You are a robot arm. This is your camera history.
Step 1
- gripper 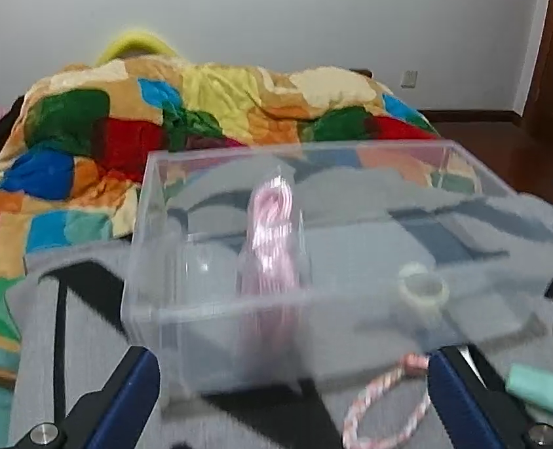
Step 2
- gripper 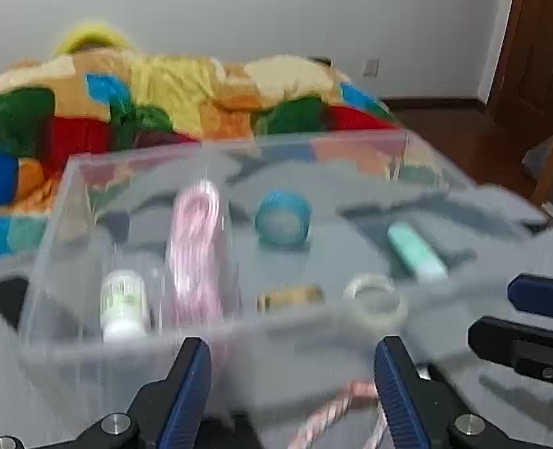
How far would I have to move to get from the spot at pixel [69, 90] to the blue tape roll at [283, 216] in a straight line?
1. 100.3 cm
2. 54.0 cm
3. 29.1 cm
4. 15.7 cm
2. 54.0 cm
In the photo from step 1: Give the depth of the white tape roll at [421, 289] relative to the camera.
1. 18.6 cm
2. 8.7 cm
1. 18.6 cm
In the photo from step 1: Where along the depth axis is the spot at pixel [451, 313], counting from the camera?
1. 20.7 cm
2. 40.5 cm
1. 20.7 cm
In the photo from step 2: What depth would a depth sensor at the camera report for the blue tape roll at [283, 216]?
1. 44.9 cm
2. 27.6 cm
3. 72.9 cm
2. 27.6 cm
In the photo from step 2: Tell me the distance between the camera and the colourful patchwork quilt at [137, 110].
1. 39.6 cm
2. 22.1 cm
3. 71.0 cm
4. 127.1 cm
3. 71.0 cm
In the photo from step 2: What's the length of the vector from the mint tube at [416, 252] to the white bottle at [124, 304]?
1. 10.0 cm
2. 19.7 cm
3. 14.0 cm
2. 19.7 cm
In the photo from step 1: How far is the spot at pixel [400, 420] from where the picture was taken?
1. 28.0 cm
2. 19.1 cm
2. 19.1 cm
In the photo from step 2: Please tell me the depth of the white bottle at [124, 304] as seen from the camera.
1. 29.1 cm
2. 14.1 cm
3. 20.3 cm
3. 20.3 cm
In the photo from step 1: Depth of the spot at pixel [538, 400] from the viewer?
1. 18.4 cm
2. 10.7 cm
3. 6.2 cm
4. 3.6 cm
1. 18.4 cm
